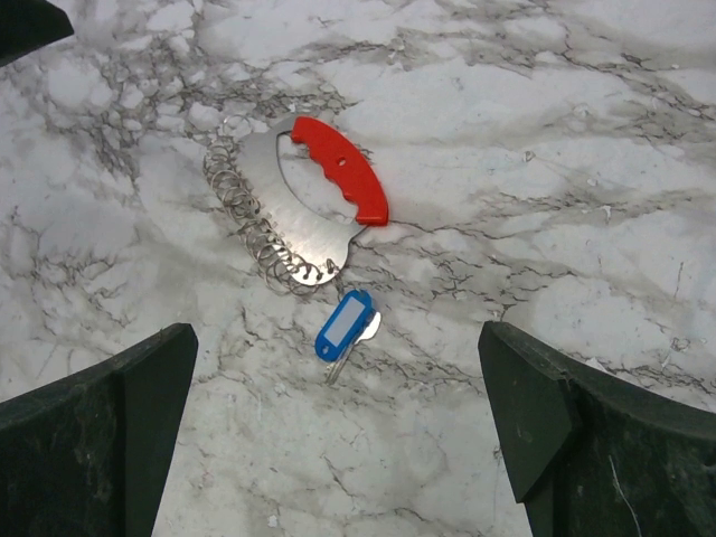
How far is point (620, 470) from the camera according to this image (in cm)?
7.4

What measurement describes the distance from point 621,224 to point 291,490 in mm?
240

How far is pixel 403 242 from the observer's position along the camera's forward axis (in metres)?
0.31

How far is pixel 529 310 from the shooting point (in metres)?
0.27

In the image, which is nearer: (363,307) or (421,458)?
(421,458)

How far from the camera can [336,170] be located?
33.9 cm

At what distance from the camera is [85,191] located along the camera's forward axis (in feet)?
1.38

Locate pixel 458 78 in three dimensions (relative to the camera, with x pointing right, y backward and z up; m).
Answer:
(0.071, -0.343, 0.134)

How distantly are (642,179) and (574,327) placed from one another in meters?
0.10

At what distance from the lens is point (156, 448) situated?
0.12 metres

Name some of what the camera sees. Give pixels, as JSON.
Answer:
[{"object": "keyring", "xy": [344, 326]}]

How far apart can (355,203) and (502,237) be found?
0.330ft

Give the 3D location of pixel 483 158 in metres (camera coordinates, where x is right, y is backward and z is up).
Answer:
(0.081, -0.313, 0.071)

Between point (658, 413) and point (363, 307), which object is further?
point (363, 307)

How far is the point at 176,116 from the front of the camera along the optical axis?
419 millimetres

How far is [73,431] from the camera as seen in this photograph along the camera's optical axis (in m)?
0.09

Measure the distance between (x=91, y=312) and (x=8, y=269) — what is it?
4.46 inches

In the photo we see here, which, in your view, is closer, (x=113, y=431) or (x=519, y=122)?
(x=113, y=431)
